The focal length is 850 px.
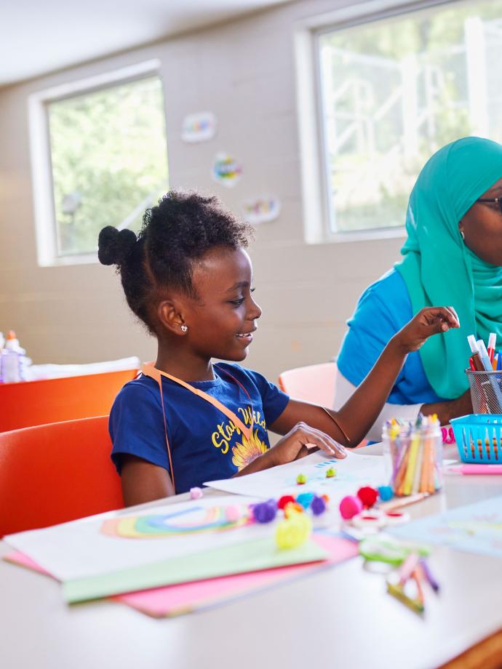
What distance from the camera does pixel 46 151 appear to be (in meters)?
5.15

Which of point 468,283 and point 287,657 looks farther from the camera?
point 468,283

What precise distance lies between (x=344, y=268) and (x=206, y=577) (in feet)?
10.1

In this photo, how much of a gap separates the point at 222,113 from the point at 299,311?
1.05 meters

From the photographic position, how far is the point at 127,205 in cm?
474

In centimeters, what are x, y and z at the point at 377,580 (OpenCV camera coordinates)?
(10, 20, 68)

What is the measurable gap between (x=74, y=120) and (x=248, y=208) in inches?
62.0

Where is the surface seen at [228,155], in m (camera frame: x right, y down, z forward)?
(-0.11, -0.86, 4.09)

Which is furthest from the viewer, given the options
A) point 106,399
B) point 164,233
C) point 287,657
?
point 106,399

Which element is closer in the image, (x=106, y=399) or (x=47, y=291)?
(x=106, y=399)

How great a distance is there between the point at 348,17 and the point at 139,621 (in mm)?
3518

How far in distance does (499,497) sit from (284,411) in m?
0.65

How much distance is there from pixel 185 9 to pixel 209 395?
9.76 ft

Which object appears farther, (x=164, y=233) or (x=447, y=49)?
(x=447, y=49)

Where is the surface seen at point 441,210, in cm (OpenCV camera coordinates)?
(38, -25, 171)

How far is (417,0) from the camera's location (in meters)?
3.50

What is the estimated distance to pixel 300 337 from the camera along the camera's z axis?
12.8ft

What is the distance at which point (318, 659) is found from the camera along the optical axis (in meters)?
0.54

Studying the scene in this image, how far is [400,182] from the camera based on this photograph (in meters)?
3.67

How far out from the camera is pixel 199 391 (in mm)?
1362

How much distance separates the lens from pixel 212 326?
1379 mm

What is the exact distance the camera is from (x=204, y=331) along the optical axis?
54.4 inches

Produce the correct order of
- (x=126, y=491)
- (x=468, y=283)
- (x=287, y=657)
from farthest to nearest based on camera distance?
(x=468, y=283), (x=126, y=491), (x=287, y=657)
